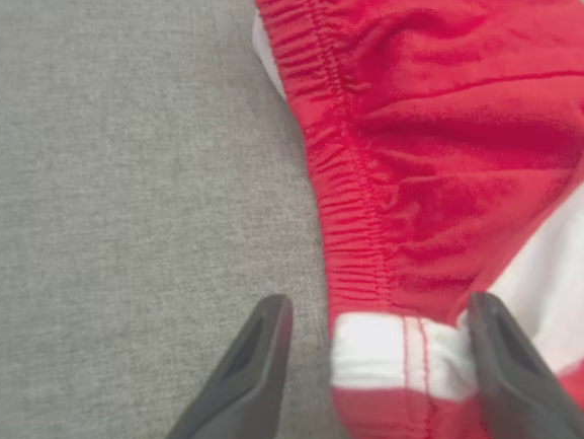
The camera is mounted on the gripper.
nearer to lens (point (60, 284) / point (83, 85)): point (60, 284)
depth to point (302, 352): 130 millimeters
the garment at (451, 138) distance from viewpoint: 138 millimeters
